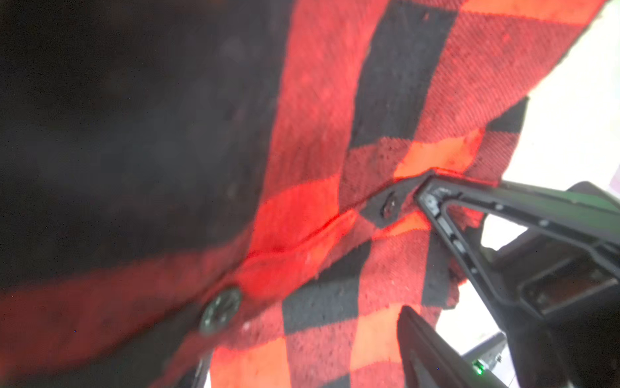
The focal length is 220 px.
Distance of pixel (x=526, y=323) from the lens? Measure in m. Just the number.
0.106
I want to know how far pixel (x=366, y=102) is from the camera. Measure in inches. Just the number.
3.1
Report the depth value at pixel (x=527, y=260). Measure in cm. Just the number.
11.3
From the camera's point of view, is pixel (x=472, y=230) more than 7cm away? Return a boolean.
true
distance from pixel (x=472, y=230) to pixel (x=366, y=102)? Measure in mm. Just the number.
97
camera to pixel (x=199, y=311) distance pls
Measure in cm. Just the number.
7.4
